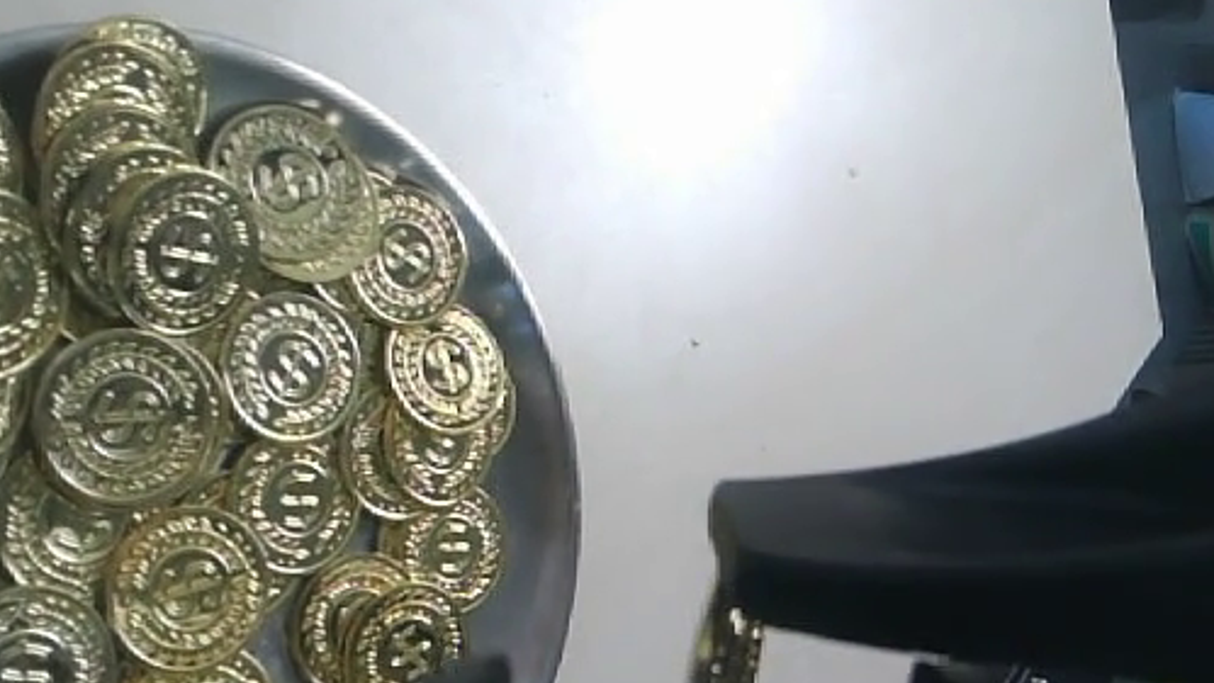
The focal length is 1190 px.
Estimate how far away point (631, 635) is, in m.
0.369
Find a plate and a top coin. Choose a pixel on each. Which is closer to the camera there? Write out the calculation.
Plate: pixel (534, 480), depth ~ 32.4 cm
Top coin: pixel (285, 156), depth ~ 26.4 cm
Compare the depths: 26.4 < 32.4
Answer: top coin
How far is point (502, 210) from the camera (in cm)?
33.3
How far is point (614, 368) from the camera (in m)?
0.367
